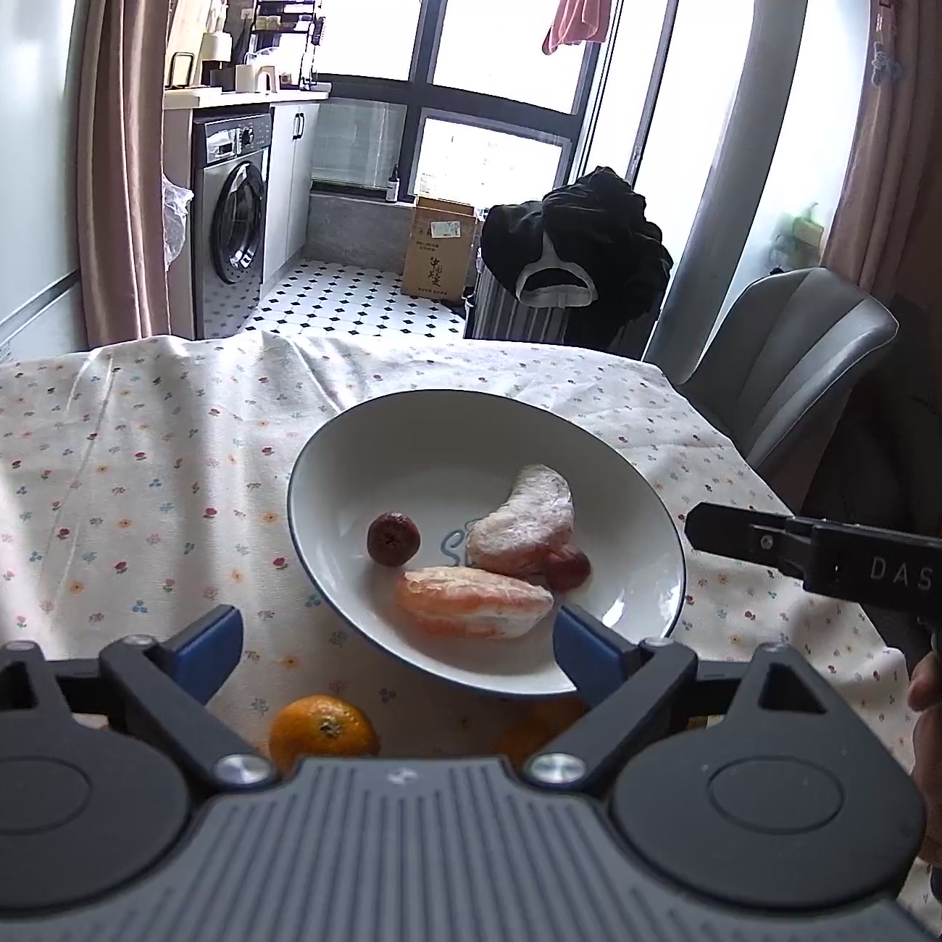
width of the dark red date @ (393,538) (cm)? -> 2.6 centimeters
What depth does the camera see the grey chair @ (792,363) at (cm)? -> 88.5 centimeters
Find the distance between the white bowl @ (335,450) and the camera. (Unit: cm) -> 28.8 centimeters
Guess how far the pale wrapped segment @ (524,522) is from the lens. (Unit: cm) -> 28.1 centimeters
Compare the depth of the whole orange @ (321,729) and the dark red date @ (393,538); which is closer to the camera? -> The whole orange
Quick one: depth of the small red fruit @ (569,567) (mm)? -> 260 millimeters
